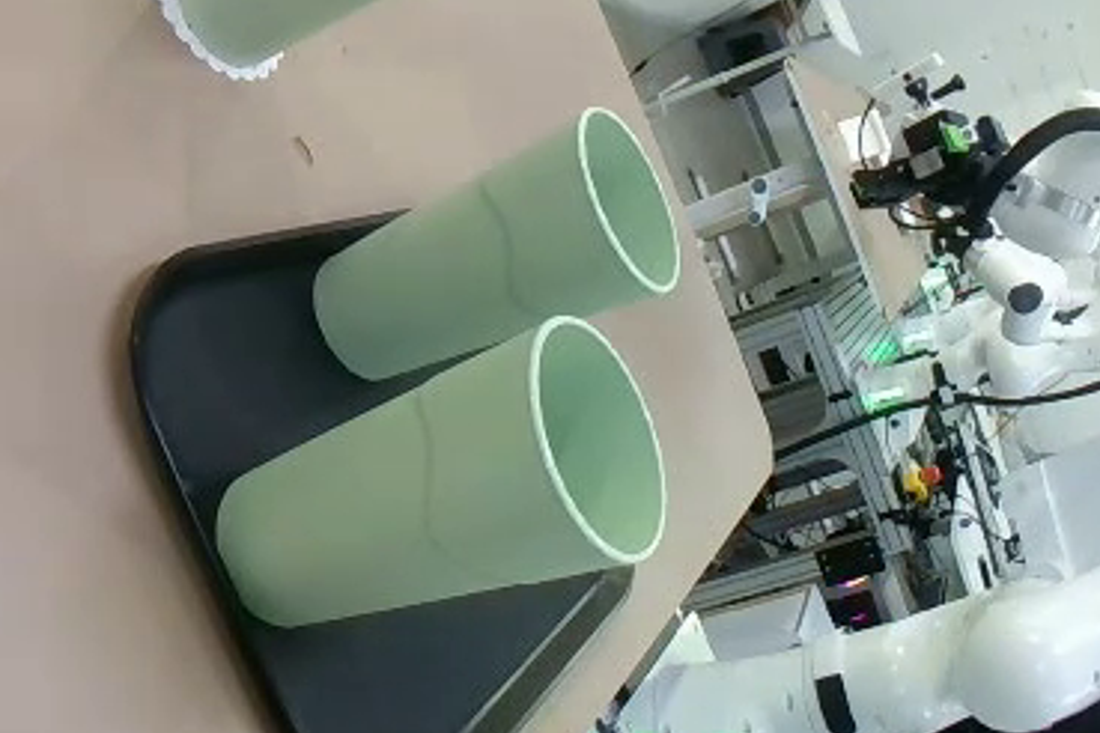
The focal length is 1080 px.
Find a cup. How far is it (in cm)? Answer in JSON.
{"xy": [517, 472], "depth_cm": 32.0}
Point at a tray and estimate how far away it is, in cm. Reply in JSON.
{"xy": [397, 707], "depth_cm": 44.2}
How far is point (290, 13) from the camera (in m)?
0.438
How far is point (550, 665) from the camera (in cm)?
56.2
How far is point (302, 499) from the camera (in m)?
0.362
